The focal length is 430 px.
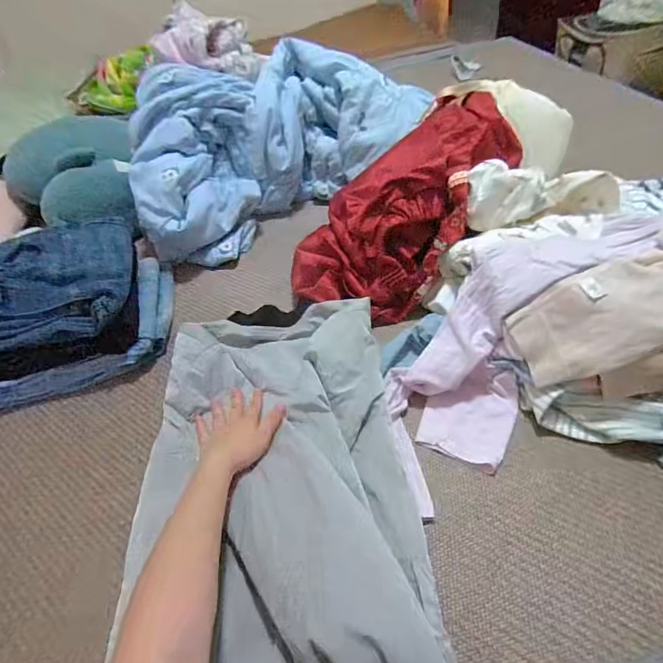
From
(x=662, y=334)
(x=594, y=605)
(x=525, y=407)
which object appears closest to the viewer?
(x=594, y=605)

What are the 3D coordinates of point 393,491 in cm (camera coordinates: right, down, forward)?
(6.7, 17.2, 46.6)

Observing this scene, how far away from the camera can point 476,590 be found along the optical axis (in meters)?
0.411

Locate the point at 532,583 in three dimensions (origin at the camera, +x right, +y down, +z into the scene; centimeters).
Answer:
(19.2, 24.0, 41.2)

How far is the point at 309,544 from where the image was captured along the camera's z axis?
396mm

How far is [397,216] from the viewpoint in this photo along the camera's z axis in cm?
68.2

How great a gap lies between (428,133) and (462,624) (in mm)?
703

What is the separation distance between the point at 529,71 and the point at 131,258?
1.503 m

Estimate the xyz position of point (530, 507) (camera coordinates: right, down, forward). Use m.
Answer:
(0.212, 0.187, 0.459)

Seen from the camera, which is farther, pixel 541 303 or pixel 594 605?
pixel 541 303

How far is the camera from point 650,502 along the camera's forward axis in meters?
0.445

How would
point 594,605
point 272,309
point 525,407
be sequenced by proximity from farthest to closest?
1. point 272,309
2. point 525,407
3. point 594,605

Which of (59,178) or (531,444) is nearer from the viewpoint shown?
(531,444)

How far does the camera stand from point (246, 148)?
3.127 feet

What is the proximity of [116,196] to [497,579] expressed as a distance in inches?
39.37

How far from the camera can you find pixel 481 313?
562mm

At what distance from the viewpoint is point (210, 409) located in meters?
0.604

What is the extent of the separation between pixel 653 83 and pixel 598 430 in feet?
7.671

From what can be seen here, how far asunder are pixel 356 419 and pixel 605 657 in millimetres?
309

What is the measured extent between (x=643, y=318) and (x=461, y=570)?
13.11 inches

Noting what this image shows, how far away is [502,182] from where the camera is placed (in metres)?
0.616

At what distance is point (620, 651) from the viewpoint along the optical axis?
0.368m

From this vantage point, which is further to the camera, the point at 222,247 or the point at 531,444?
the point at 222,247
